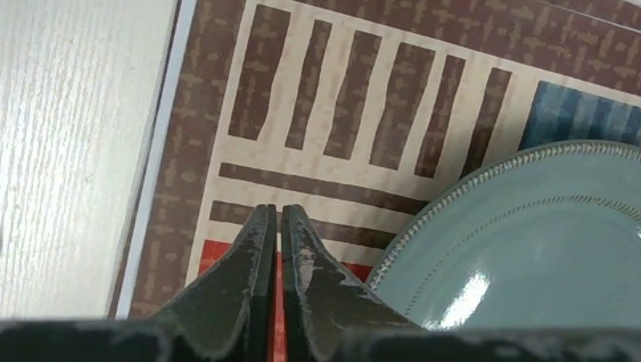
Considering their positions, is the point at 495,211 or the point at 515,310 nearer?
the point at 495,211

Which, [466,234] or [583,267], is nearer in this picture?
[466,234]

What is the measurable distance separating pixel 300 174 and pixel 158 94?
0.227ft

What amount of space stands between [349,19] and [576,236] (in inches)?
6.05

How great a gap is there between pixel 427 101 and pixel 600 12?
3.62 inches

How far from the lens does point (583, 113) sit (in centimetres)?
27.8

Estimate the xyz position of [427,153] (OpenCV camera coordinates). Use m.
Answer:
(0.048, -0.013, 0.262)

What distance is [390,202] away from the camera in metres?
0.265

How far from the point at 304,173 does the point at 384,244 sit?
0.053m

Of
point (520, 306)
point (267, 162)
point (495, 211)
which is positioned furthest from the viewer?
point (520, 306)

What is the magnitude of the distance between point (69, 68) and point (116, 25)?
25 mm

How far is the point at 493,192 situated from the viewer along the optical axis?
0.259 metres

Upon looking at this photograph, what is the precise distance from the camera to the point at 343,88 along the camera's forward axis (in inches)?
9.67

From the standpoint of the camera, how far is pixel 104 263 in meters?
0.241

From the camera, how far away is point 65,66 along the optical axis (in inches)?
8.52

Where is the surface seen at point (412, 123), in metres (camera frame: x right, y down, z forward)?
(0.040, -0.026, 0.256)

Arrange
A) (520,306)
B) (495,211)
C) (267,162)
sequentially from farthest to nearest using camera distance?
1. (520,306)
2. (495,211)
3. (267,162)

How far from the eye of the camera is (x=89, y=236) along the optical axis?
237 millimetres

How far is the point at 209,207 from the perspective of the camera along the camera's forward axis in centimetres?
24.5

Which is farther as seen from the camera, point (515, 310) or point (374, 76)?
point (515, 310)

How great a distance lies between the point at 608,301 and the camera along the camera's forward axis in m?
0.302

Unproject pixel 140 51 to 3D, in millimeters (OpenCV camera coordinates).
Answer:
(-72, -52, 222)

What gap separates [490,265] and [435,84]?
0.091m
